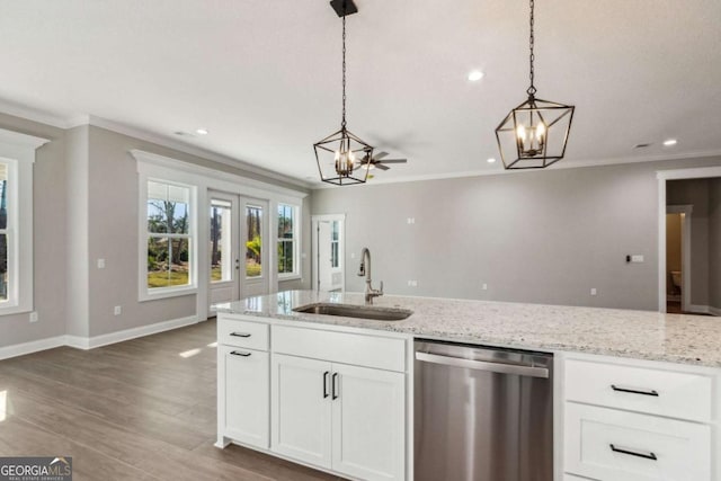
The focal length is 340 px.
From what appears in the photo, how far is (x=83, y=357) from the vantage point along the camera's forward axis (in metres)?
3.75

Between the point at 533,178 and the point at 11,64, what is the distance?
7.25 metres

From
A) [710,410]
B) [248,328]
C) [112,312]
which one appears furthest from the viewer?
[112,312]

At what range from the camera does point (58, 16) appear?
2279mm

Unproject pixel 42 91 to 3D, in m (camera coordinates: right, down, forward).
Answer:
(-3.18, -1.49, 3.42)

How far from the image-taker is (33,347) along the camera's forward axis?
3949 mm

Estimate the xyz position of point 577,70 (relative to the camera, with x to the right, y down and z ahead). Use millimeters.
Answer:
(1851, -1452, 2924)

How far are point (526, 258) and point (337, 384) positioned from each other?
5.90 metres

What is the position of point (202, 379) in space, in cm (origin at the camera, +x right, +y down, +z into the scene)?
(-149, 130, 322)

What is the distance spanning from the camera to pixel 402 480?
1.64 metres

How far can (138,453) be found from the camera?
206cm

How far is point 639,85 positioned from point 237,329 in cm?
405

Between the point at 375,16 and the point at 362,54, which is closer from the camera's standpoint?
the point at 375,16

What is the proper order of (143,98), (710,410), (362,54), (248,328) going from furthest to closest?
(143,98)
(362,54)
(248,328)
(710,410)

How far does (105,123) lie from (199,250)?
84.9 inches

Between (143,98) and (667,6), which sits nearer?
(667,6)

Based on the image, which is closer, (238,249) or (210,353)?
(210,353)

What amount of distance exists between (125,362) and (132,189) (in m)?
2.26

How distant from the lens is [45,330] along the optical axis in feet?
13.3

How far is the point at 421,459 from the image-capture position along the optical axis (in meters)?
1.61

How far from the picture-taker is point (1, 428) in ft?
7.52

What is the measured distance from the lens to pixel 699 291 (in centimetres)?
678

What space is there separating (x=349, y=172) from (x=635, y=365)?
183cm
